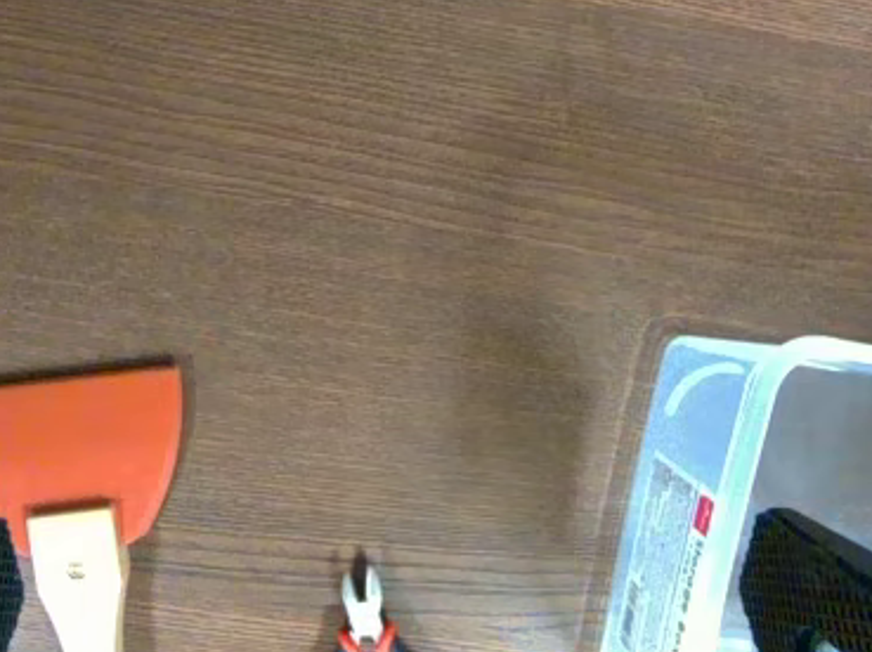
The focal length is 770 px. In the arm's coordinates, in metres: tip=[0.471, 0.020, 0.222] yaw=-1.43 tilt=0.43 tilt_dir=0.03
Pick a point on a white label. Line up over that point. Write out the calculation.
White label: pixel (677, 504)
Spot straight below the gripper: (355, 345)
Gap right in the image: about 0.119 m
Gap up in the image: about -0.052 m
Image right, in the arm's axes = (cos(yaw), sin(yaw)) = (cos(-1.43), sin(-1.43)) = (0.140, -0.990)
Image up, in the arm's axes = (-sin(yaw), cos(yaw)) = (0.990, 0.140)
Move = gap right * image right + gap up * image up = 0.119 * (0.140, -0.990) + (-0.052) * (0.990, 0.140) = (-0.035, -0.125) m
New position = tip + move = (0.471, 0.020) + (-0.035, -0.125) = (0.436, -0.105) m
Length of the move = sqrt((-0.035)^2 + (-0.125)^2) = 0.130 m
Lined up already (within 0.02 m)? 0.130 >= 0.02, so no
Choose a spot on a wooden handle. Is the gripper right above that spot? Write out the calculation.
Wooden handle: pixel (79, 551)
Spot straight below the gripper: (355, 345)
Gap right in the image: about -0.111 m
Gap up in the image: about -0.083 m
Image right, in the arm's axes = (cos(yaw), sin(yaw)) = (cos(-1.43), sin(-1.43)) = (0.140, -0.990)
Image up, in the arm's axes = (-sin(yaw), cos(yaw)) = (0.990, 0.140)
Move = gap right * image right + gap up * image up = -0.111 * (0.140, -0.990) + (-0.083) * (0.990, 0.140) = (-0.098, 0.098) m
New position = tip + move = (0.471, 0.020) + (-0.098, 0.098) = (0.373, 0.118) m
Length of the move = sqrt((-0.098)^2 + 0.098^2) = 0.139 m
Lined up (within 0.02 m)? 0.139 >= 0.02, so no
